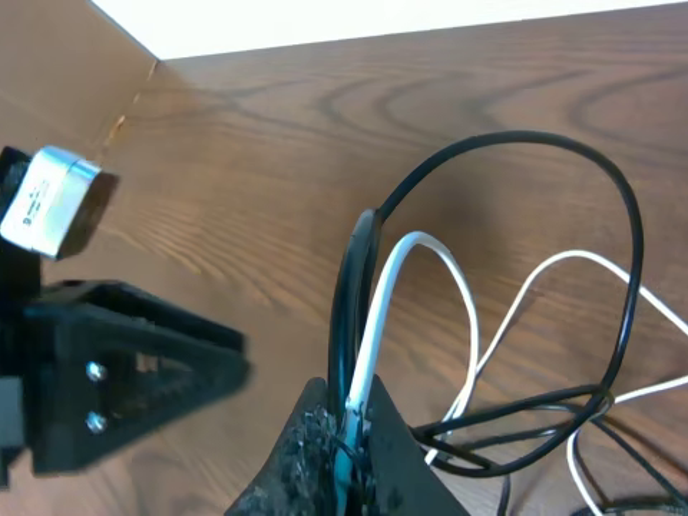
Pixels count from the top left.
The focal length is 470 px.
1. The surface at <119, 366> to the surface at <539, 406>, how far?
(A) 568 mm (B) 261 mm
B
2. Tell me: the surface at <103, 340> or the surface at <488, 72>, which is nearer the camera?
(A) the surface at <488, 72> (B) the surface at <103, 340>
B
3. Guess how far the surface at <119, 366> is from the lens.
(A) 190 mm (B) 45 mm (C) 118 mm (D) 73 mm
A
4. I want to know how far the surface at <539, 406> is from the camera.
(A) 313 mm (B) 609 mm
A
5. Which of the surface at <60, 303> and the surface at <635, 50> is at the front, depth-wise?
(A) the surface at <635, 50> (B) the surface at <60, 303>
B
